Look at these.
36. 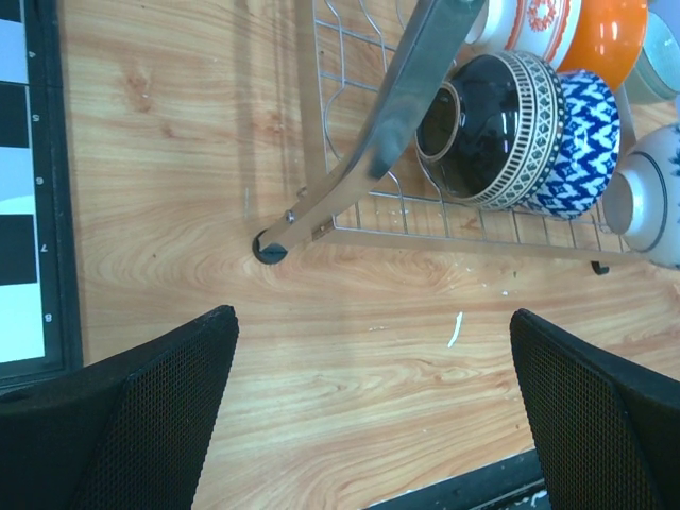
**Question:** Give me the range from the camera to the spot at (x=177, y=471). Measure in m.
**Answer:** 0.108 metres

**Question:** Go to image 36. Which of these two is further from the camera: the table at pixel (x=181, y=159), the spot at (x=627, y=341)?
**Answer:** The spot at (x=627, y=341)

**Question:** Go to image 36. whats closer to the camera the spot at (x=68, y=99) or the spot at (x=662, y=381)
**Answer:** The spot at (x=662, y=381)

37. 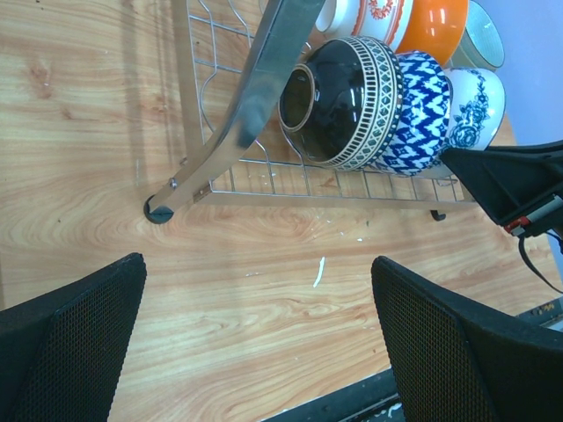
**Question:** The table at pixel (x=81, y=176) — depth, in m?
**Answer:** 0.270 metres

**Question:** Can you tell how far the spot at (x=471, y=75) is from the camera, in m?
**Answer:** 0.363 metres

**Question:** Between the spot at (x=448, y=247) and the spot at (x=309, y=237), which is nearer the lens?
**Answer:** The spot at (x=309, y=237)

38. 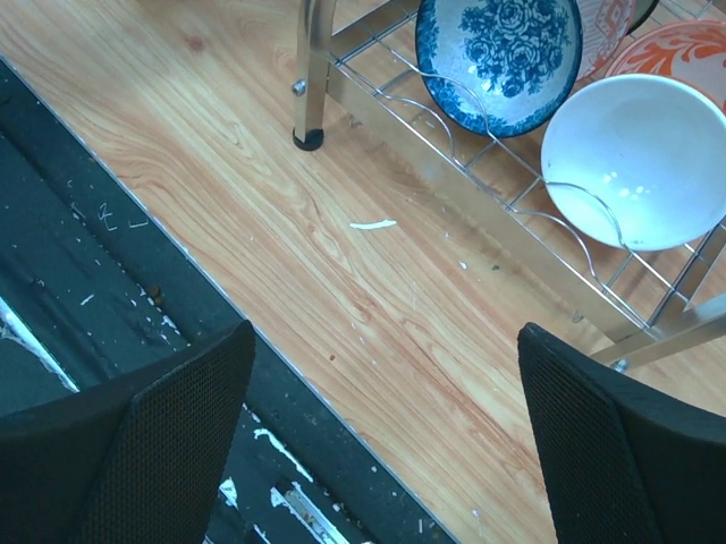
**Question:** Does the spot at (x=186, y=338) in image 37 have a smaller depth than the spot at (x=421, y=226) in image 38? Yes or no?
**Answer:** Yes

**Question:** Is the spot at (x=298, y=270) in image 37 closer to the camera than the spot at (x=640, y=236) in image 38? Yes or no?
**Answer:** No

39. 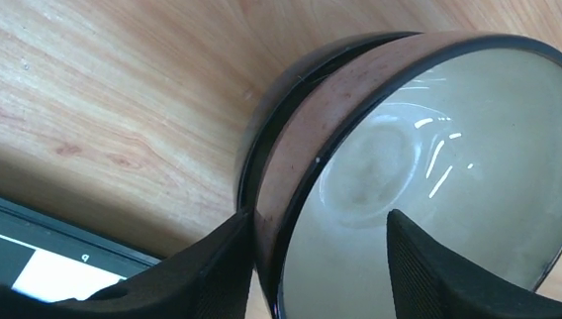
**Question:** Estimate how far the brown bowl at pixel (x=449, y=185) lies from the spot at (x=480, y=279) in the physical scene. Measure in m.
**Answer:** 0.104 metres

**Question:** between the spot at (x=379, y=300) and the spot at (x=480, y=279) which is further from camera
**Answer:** The spot at (x=379, y=300)

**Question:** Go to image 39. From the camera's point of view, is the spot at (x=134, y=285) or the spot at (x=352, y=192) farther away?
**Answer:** The spot at (x=352, y=192)

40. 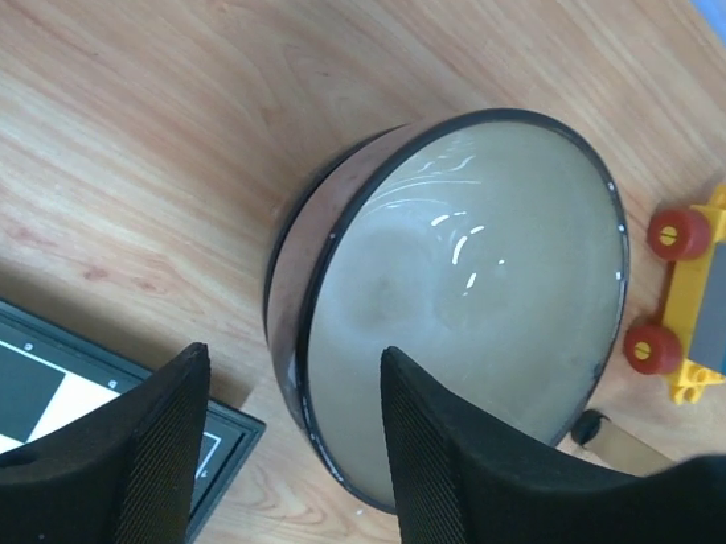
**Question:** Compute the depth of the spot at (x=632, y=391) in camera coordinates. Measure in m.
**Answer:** 0.351 metres

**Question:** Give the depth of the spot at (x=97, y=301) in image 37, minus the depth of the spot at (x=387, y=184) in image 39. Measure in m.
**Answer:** -0.076 metres

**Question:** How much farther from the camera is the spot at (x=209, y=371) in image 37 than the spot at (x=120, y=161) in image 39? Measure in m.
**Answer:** 0.089 metres

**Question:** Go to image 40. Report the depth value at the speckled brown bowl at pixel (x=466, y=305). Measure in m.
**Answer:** 0.211 metres

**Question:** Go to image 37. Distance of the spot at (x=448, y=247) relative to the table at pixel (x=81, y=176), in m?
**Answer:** 0.450 metres

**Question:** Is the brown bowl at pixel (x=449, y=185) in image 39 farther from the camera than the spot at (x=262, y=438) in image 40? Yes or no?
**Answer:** No

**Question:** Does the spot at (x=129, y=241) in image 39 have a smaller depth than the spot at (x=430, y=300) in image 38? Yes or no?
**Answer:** Yes

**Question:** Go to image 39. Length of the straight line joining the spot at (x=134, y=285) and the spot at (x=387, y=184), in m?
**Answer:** 0.121 metres

